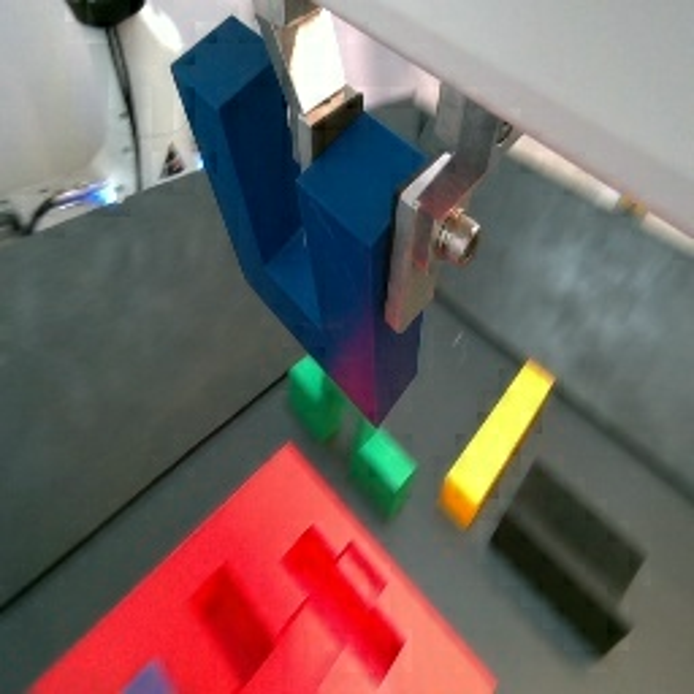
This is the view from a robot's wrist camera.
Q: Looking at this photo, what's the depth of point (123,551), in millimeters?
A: Approx. 391 millimeters.
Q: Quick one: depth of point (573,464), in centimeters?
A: Approx. 51.7 centimeters.
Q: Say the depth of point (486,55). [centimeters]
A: Approx. 6.7 centimeters.
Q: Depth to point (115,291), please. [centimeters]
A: Approx. 41.4 centimeters.
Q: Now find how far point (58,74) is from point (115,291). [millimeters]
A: Approx. 474 millimeters.
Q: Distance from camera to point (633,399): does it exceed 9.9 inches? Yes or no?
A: Yes.
